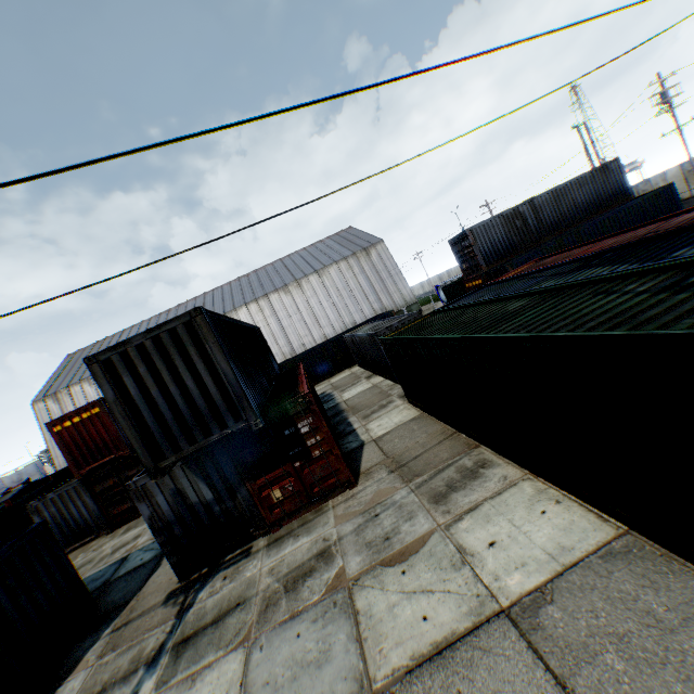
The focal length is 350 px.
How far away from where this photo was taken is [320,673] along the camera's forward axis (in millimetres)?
4969

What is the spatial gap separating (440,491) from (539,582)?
9.89ft

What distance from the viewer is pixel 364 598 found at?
5.89 m

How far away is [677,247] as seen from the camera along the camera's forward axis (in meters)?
6.27

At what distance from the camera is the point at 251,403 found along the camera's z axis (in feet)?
25.5

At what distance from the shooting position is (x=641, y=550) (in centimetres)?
453

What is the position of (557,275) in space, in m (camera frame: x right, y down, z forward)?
(5.59, -1.88, 9.20)

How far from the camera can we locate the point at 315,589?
6641 mm

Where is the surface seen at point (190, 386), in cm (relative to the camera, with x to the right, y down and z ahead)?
(-342, 86, 758)

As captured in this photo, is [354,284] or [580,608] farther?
[354,284]

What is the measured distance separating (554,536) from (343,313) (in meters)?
40.4

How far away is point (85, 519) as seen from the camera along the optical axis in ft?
54.0

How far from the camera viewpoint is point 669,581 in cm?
405

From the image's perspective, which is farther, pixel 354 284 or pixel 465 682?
pixel 354 284

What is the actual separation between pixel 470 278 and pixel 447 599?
21.6m

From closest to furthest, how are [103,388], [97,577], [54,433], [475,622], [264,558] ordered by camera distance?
[475,622], [103,388], [264,558], [97,577], [54,433]

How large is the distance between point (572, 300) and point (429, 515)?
16.2ft

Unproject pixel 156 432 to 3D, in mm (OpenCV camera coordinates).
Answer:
(-4115, 1841, 7504)

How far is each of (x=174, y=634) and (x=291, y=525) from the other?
10.6 ft

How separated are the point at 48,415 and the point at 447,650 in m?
52.1

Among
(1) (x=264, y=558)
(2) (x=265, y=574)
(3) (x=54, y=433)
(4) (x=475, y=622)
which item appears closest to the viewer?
(4) (x=475, y=622)

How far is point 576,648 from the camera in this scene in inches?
152

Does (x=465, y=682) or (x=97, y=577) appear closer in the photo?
(x=465, y=682)
